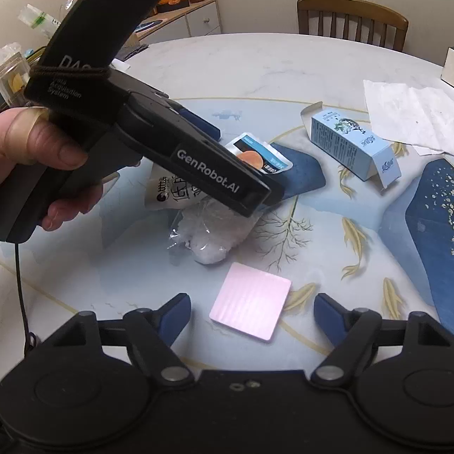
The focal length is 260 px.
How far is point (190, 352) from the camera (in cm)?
15.8
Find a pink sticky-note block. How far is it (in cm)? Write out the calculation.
Pixel: (250, 301)
Opposite edges: (220, 289), (281, 311)
Apparent size = √((281 − 220)² + (311 − 289)²) = 65 px
Physical size ≈ 4.3 cm
Distance = focal length × physical size / apparent size = 260 × 4.3 / 65 = 17.2 cm
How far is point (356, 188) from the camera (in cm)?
21.3
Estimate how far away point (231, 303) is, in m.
0.166
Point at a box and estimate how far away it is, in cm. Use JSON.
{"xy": [367, 155], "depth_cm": 19.0}
